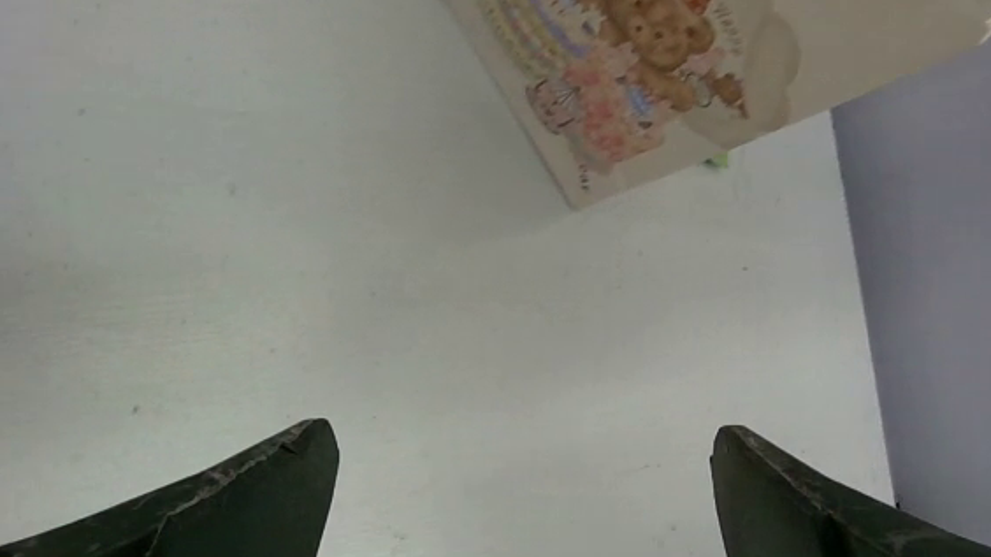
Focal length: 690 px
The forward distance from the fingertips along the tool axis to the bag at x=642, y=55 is 28 cm.
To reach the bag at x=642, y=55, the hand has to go right.
